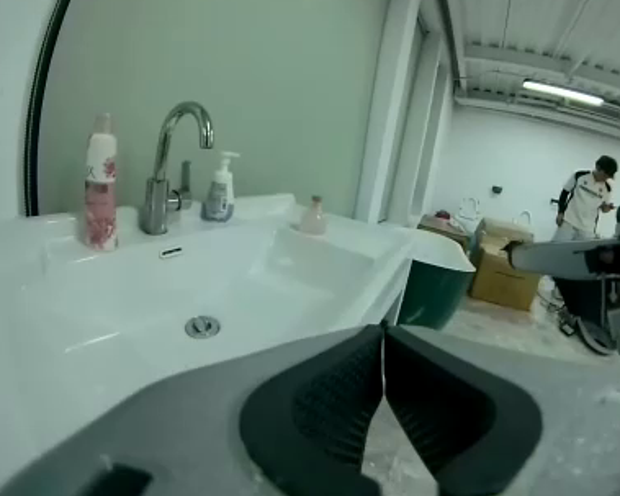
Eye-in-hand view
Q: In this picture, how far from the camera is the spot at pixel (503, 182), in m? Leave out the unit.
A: 3.513
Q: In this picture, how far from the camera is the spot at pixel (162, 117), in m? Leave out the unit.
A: 0.591
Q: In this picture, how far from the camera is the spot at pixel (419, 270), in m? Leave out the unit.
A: 0.980
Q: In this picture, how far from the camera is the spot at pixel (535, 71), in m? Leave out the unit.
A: 1.846
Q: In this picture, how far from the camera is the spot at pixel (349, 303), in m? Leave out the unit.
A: 0.348
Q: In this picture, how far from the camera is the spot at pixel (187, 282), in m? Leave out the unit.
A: 0.540
